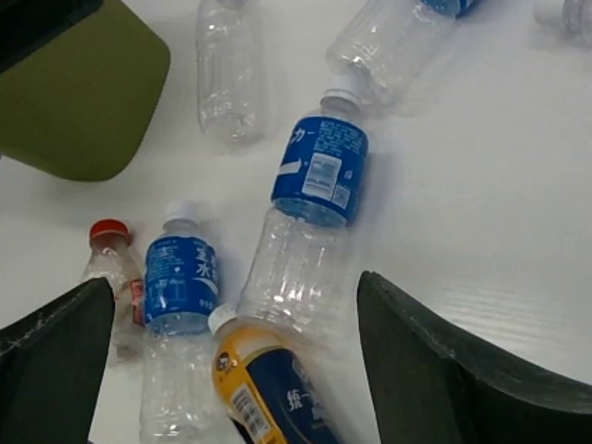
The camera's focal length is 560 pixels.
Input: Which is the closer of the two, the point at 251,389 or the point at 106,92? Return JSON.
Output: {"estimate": "point at 251,389"}
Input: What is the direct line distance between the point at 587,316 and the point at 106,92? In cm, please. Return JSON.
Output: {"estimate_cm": 47.9}
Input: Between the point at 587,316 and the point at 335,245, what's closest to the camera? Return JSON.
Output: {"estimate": "point at 587,316"}
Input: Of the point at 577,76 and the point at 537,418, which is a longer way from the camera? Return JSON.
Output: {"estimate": "point at 577,76"}
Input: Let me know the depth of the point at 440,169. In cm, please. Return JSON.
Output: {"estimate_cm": 41.3}
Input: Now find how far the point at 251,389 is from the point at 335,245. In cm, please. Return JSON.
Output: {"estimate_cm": 12.7}
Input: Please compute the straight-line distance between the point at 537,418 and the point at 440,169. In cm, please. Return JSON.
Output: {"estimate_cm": 37.0}
